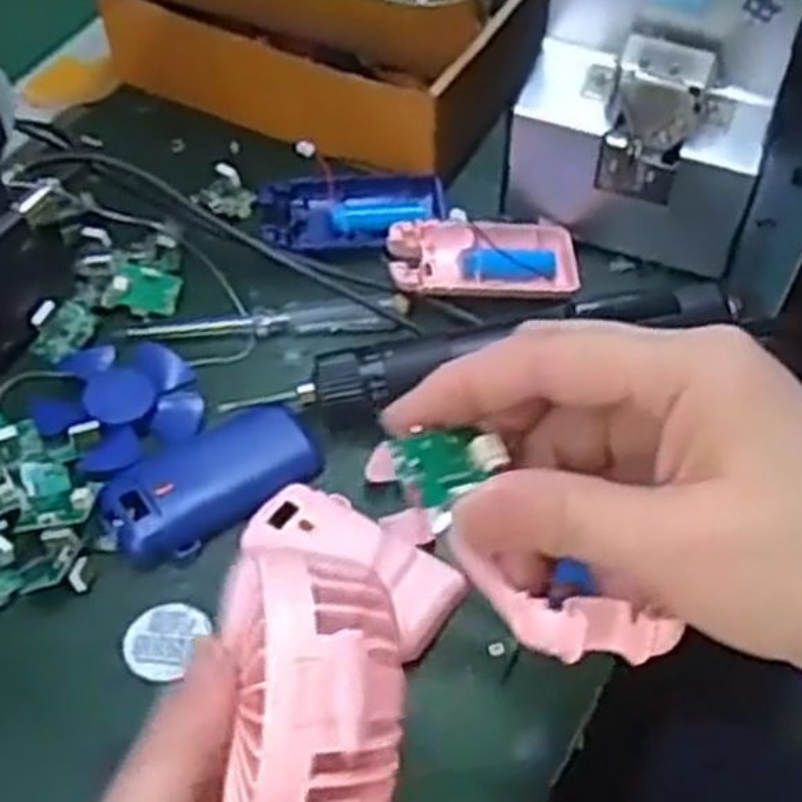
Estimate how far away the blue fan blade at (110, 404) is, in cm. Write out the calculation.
Endpoints: (42, 438), (190, 366)
Actual span ~ 7.7 cm
Apparent span = sqrt((190 - 42)**2 + (438 - 366)**2) = 165 px
Focal length ~ 1100 px
Depth = focal length * actual span / apparent span = 1100 * 7.7 / 165 = 51.3 cm
